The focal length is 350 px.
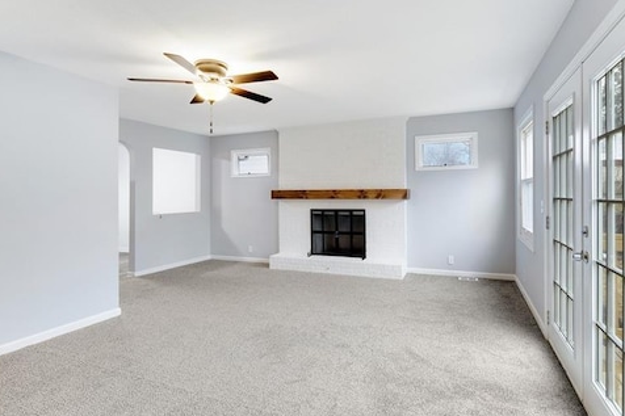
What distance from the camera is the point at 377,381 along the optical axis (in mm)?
2379

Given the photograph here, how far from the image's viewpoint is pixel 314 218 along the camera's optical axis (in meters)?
6.06

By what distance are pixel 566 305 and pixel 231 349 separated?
2522 mm

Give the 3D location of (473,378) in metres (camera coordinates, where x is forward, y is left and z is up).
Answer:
(2.36, -1.09, -1.14)

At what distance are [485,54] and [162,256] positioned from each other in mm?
5497

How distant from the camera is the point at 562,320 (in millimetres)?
2508

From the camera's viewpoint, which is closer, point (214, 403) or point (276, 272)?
point (214, 403)

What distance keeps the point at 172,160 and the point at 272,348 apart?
17.6 feet

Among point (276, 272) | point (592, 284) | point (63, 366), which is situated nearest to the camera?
point (592, 284)

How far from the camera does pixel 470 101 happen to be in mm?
4412

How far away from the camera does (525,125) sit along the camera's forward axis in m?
3.89

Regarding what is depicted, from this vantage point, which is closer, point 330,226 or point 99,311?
point 99,311

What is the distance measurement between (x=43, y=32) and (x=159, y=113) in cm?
250

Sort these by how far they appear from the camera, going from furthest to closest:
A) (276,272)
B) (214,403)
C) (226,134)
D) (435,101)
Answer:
(226,134)
(276,272)
(435,101)
(214,403)

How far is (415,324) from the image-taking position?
3.36 metres

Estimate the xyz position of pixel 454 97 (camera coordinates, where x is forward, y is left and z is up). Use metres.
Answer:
(4.24, -1.77, 1.37)

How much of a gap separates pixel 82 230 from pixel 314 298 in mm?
2523

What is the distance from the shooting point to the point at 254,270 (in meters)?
5.90

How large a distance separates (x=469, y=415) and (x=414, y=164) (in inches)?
156

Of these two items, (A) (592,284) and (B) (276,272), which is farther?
(B) (276,272)

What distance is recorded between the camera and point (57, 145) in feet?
10.9

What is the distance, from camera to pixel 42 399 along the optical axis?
7.58 ft

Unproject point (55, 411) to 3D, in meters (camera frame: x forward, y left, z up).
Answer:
(2.18, 1.48, -1.17)
